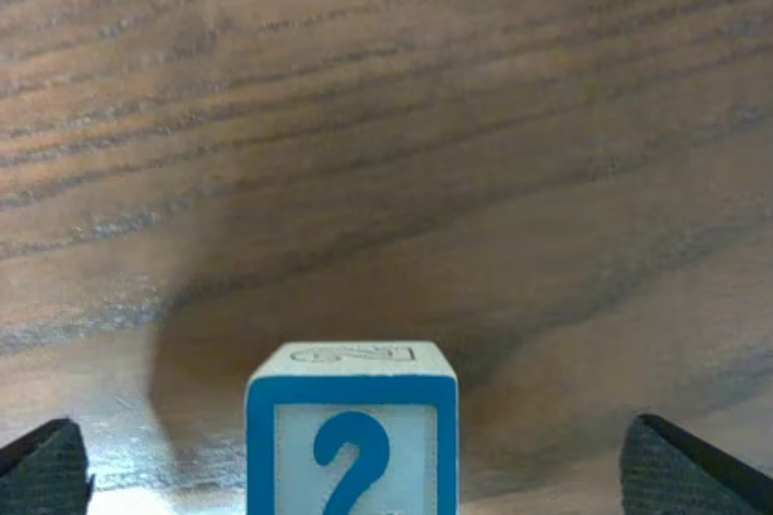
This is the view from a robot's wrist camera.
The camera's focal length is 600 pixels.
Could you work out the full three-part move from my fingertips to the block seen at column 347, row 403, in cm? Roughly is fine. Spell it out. zero centimetres right, then two centimetres up, then one centimetre back
